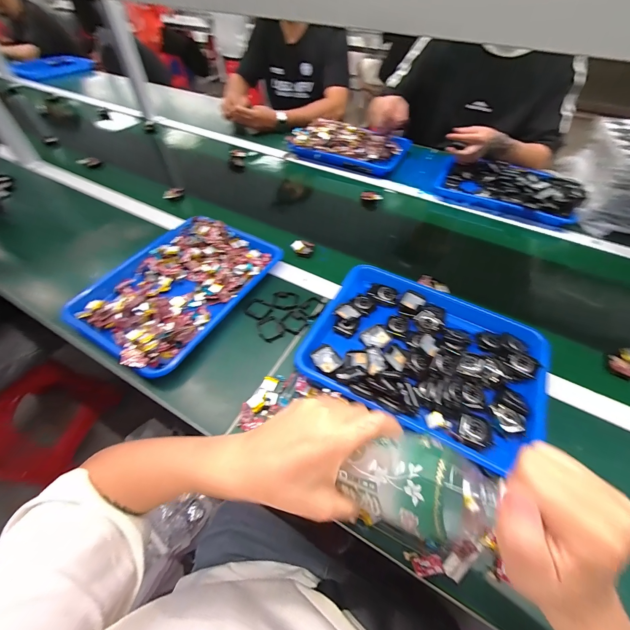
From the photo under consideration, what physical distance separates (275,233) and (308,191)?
0.371m

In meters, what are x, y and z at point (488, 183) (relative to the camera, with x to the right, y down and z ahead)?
(0.459, -0.348, 0.773)

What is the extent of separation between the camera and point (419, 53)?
88.9 centimetres

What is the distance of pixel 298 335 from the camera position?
49.0cm

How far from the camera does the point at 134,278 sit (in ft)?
1.878

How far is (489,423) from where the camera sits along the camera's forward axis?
379 millimetres

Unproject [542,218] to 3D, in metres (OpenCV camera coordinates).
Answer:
(0.532, -0.225, 0.684)

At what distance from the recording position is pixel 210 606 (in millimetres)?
269

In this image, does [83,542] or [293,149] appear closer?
[83,542]

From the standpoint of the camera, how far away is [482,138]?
734 mm

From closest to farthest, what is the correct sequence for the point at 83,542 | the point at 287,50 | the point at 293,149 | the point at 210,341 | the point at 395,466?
1. the point at 395,466
2. the point at 83,542
3. the point at 210,341
4. the point at 293,149
5. the point at 287,50

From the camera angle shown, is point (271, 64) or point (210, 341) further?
point (271, 64)

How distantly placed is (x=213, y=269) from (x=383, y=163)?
1.975 ft

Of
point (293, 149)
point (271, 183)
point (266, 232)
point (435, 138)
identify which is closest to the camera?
point (293, 149)

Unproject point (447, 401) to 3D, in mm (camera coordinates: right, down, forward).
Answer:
(172, 114, 382)

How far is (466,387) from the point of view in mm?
405

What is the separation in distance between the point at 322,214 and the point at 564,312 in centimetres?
127.3

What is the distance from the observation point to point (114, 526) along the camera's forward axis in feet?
0.855

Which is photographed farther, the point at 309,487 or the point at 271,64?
the point at 271,64

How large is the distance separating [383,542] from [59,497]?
0.321m

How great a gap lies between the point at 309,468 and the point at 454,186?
82.1cm

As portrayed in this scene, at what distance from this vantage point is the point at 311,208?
1.709 metres

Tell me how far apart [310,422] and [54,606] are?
202 mm
